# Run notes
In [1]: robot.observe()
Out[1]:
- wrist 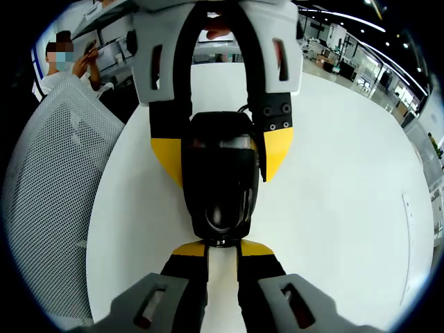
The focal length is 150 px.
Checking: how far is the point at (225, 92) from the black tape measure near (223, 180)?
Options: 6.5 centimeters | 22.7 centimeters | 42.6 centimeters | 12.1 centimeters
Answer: 22.7 centimeters
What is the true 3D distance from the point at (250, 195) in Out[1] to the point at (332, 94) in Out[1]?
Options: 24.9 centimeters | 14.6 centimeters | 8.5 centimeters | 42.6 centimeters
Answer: 42.6 centimeters
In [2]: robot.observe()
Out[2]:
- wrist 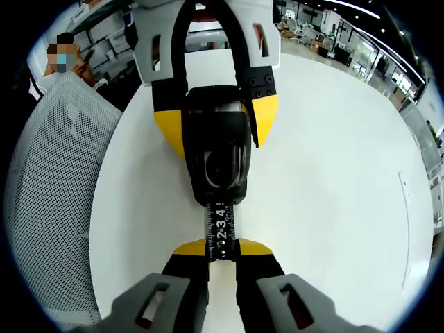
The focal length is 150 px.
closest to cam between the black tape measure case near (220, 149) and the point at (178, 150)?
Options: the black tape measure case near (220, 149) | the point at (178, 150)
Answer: the black tape measure case near (220, 149)
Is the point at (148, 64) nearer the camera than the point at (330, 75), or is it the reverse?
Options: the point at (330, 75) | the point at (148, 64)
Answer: the point at (148, 64)
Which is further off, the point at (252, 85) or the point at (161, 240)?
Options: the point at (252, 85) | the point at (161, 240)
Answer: the point at (161, 240)
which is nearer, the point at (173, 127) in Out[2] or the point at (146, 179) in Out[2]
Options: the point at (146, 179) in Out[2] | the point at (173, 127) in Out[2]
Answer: the point at (173, 127) in Out[2]
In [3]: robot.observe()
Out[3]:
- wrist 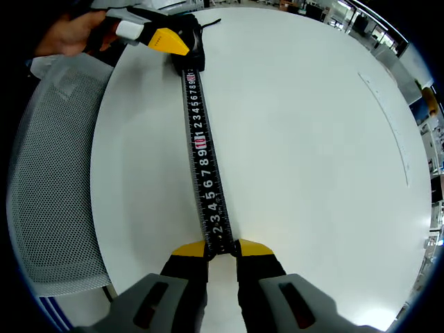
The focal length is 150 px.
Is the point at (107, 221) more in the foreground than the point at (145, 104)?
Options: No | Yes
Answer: Yes
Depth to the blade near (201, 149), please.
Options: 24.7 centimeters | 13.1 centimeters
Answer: 13.1 centimeters
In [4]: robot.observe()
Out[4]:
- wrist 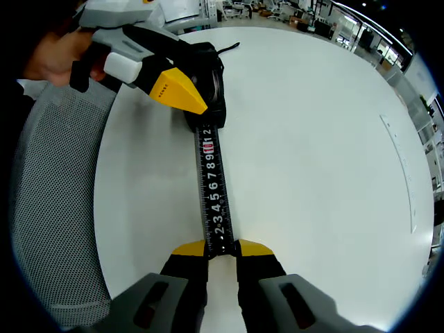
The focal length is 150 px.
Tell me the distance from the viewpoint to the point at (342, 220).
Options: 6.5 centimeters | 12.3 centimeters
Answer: 12.3 centimeters
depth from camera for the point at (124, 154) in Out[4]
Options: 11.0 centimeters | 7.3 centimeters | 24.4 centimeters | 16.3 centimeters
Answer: 16.3 centimeters
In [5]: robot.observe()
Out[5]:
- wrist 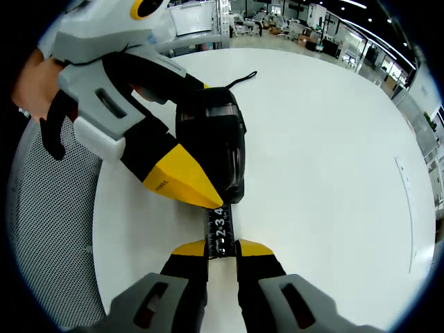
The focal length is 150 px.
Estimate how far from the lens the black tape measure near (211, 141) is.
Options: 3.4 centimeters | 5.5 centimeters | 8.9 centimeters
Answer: 8.9 centimeters
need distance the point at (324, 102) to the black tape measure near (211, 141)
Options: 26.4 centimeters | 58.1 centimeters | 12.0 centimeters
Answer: 26.4 centimeters
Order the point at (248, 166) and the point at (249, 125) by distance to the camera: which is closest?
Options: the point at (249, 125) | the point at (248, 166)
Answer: the point at (248, 166)
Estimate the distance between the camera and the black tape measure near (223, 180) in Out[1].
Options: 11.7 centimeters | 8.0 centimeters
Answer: 8.0 centimeters
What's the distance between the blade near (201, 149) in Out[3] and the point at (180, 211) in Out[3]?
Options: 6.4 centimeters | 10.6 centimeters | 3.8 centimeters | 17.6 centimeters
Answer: 6.4 centimeters
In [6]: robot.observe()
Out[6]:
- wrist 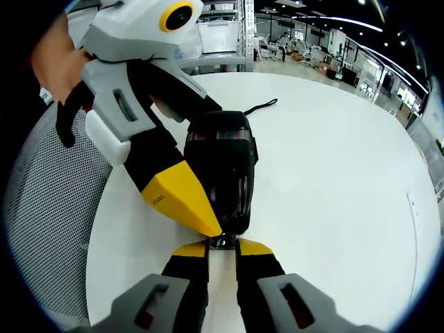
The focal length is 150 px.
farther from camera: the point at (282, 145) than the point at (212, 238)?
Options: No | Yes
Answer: Yes
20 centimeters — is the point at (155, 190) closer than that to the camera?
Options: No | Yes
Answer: Yes
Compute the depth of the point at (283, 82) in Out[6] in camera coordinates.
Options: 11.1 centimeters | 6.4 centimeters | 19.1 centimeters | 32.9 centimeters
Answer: 32.9 centimeters
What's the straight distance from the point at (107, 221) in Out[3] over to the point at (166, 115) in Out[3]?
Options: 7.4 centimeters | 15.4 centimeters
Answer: 15.4 centimeters
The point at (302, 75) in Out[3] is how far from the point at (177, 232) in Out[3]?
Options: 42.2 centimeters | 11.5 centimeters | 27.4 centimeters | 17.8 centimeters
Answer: 27.4 centimeters
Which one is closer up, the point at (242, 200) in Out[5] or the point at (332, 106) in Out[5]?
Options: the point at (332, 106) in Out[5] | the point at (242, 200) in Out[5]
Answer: the point at (242, 200) in Out[5]
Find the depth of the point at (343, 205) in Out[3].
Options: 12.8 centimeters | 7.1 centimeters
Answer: 12.8 centimeters
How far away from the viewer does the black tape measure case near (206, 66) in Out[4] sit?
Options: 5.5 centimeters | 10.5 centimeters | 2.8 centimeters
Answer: 10.5 centimeters
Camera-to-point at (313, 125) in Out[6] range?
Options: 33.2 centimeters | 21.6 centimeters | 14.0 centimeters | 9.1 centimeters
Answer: 21.6 centimeters
